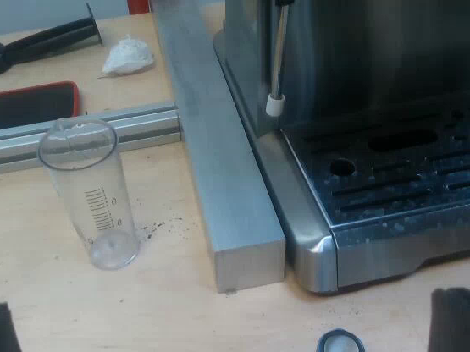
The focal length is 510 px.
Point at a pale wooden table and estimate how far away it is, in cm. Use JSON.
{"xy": [97, 321], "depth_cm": 37.9}
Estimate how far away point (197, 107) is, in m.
0.463
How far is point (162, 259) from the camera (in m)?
0.413
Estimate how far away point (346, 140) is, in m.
0.407
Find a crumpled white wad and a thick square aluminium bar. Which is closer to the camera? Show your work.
Crumpled white wad: pixel (129, 55), depth ≈ 58.7 cm
Thick square aluminium bar: pixel (220, 152), depth ≈ 41.6 cm
Depths: 41.6 < 58.7
Closer: thick square aluminium bar
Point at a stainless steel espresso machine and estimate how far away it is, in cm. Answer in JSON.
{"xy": [309, 245], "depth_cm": 34.5}
